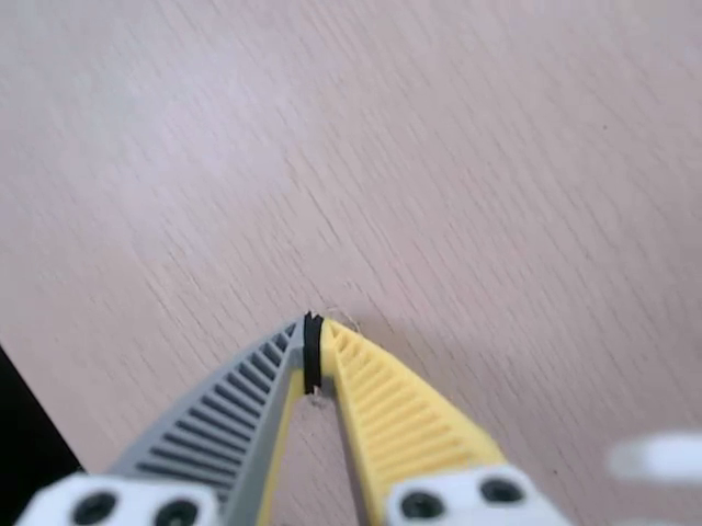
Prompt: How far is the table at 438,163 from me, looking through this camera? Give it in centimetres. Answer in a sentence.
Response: The camera is 12.8 cm from the table at 438,163.

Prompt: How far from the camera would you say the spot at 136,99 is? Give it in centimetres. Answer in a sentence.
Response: I'd estimate 13.6 cm.

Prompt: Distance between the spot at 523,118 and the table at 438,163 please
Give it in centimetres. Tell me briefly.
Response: About 2.3 cm apart.

